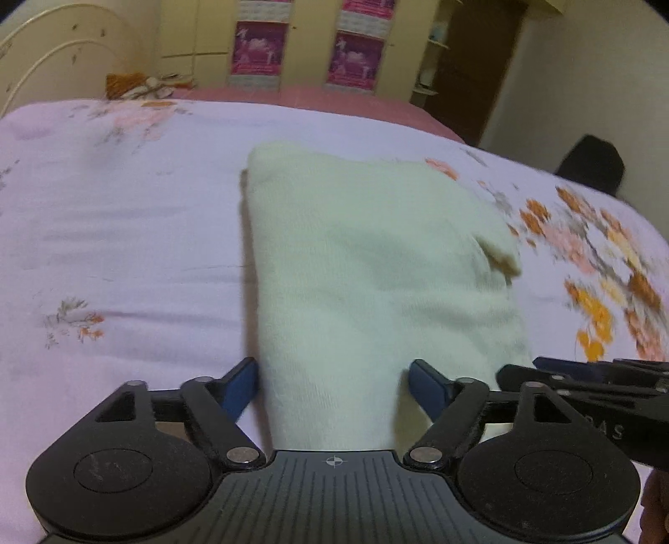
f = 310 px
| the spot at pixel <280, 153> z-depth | 0.25 metres |
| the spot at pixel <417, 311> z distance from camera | 0.18 metres |
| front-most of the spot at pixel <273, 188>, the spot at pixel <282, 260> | The spot at pixel <282, 260> |
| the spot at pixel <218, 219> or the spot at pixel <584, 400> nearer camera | The spot at pixel <584, 400> |
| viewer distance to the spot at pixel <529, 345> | 0.20 metres |
